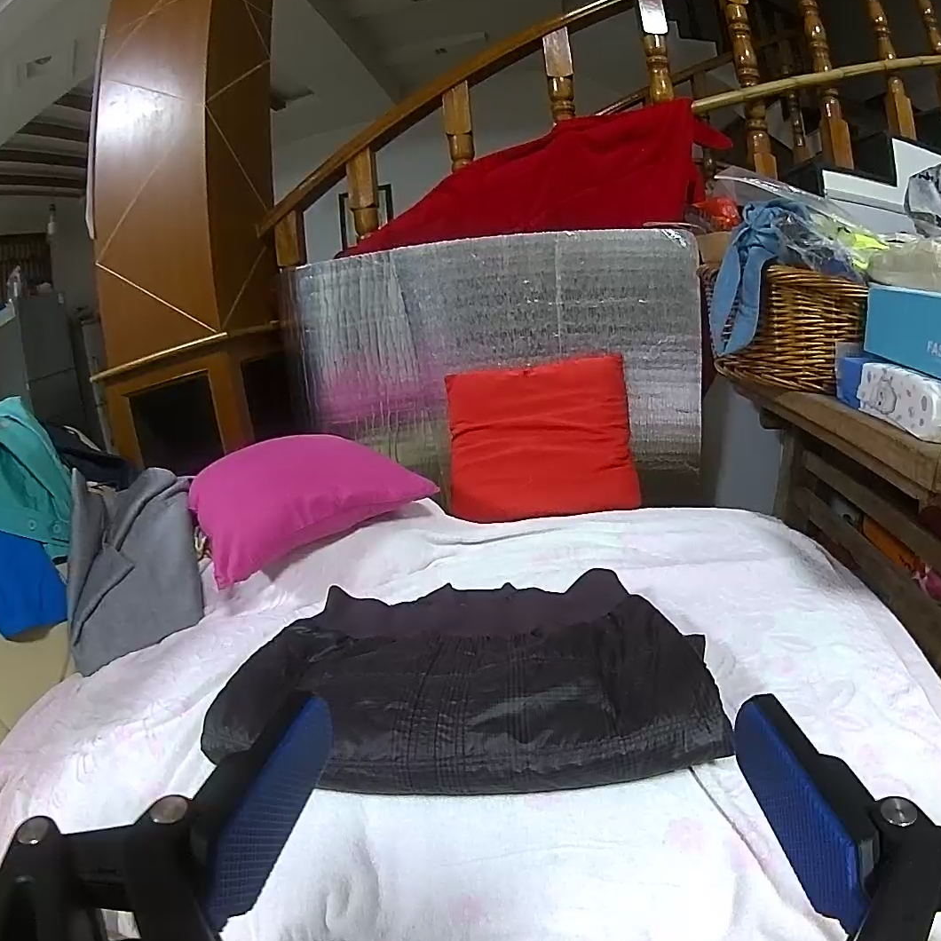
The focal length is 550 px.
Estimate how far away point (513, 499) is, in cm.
112.7
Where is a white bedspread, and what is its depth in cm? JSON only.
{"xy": [663, 888], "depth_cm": 37.0}
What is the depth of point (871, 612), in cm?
67.9
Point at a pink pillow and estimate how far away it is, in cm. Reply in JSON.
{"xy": [279, 495], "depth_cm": 82.4}
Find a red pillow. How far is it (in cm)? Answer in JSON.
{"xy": [541, 439], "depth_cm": 117.2}
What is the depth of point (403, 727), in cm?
47.6
